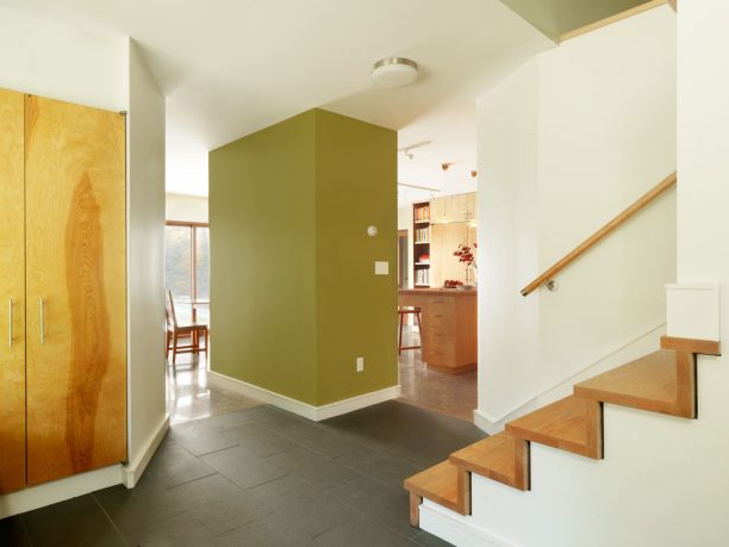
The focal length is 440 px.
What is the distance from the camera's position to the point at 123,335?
8.33 ft

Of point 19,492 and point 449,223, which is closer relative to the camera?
point 19,492

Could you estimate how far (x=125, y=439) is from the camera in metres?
2.52

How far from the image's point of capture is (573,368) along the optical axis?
2625 mm

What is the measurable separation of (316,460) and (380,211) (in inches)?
87.6

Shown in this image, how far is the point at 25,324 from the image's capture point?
2.22m

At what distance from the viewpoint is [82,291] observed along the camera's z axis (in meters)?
2.40

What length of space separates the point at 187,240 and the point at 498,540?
7.49 metres

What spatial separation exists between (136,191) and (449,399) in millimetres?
3119

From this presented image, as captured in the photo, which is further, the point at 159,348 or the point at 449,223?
the point at 449,223

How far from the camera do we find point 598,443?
1453mm

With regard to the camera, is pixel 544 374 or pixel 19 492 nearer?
pixel 19 492

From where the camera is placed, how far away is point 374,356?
4.03 metres

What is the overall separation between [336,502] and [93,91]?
2.59 m

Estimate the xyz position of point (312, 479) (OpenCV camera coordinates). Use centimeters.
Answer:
(-30, 119, 256)

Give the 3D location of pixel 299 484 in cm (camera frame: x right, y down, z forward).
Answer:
(-36, 119, 250)

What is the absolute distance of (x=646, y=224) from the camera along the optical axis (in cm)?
236

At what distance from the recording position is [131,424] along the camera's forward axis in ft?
8.36

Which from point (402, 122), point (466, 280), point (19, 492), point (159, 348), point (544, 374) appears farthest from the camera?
point (466, 280)

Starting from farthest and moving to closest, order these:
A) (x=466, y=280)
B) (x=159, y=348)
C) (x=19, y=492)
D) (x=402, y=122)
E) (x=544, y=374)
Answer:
(x=466, y=280)
(x=402, y=122)
(x=159, y=348)
(x=544, y=374)
(x=19, y=492)

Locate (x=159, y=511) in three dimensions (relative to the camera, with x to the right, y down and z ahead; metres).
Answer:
(-1.02, 1.19, 2.21)

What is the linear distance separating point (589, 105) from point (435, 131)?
193 centimetres

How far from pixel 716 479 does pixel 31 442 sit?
2827 mm
